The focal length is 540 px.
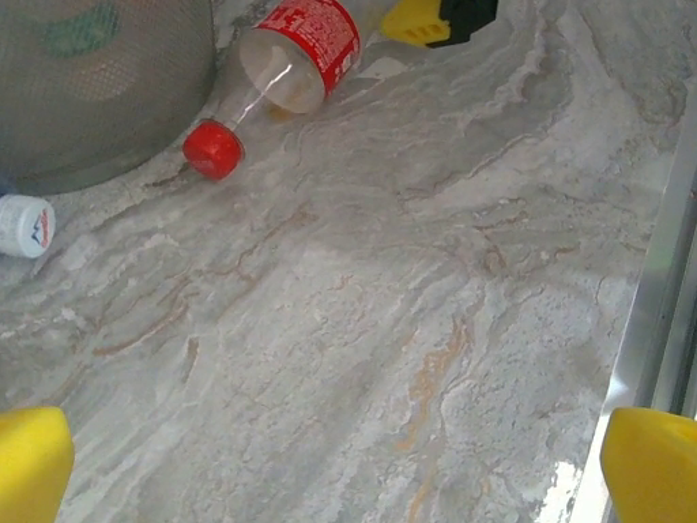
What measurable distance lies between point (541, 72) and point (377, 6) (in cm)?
13.3

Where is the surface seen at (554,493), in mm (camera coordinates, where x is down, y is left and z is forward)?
(109, -97, 259)

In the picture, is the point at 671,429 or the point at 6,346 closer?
the point at 671,429

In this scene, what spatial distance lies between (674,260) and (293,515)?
261 millimetres

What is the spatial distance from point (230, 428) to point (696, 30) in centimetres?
44.9

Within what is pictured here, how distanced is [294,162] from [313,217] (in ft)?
0.14

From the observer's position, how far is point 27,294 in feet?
0.93

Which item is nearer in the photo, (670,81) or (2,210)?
(2,210)

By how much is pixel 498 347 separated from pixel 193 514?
17.1cm

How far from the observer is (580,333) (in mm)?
296

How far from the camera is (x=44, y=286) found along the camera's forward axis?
0.28 meters

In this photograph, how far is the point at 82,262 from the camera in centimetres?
29.3

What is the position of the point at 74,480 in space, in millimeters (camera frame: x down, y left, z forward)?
(101, 127, 245)

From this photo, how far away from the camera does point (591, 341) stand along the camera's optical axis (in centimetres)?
29.4

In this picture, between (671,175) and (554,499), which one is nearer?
(554,499)

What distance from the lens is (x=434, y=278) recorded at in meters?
0.30

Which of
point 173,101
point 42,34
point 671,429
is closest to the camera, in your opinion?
point 671,429

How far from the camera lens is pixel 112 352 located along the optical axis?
27.2cm

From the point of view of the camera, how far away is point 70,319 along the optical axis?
0.28 meters

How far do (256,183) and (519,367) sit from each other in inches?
7.20

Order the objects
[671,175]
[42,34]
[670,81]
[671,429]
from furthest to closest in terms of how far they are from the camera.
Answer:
[670,81] > [671,175] > [42,34] > [671,429]

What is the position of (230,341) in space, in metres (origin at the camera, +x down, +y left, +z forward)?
(0.041, 0.062, 0.280)

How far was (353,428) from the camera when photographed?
0.27 meters
